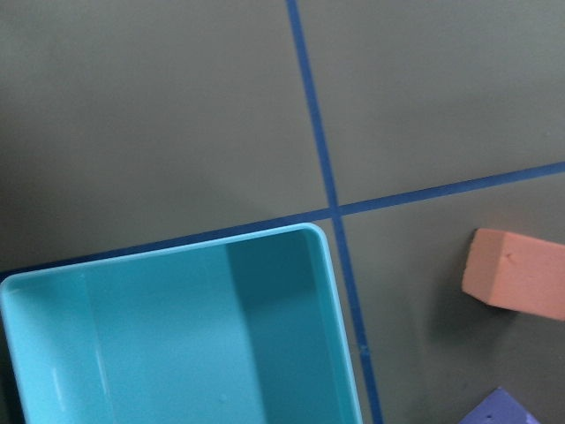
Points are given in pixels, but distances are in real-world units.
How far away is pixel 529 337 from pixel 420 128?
0.226 m

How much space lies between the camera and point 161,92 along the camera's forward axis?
39.5 centimetres

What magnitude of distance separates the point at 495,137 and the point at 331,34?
183 millimetres

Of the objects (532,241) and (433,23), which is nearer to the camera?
(532,241)

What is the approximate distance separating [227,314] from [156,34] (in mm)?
278

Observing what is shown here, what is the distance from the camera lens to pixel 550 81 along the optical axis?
1.257 ft

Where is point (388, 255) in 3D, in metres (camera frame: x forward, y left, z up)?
(0.394, -0.102, -0.040)

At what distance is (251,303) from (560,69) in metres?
0.366

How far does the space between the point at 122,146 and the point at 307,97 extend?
18.5 centimetres

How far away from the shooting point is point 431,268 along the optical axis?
0.393 metres

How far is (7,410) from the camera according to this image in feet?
1.339

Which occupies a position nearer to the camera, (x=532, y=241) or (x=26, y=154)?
(x=532, y=241)

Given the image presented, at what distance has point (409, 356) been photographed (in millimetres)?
397

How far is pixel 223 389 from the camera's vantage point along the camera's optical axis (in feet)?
1.321

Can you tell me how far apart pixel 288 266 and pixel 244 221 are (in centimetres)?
6.1

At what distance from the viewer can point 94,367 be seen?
0.400 meters

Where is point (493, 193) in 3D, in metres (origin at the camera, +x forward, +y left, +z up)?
(0.389, -0.200, 0.019)

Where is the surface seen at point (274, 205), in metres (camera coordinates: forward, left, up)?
(0.396, 0.008, 0.009)

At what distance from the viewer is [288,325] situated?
15.68 inches

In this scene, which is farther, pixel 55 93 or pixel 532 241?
pixel 55 93

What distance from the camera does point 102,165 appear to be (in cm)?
39.9
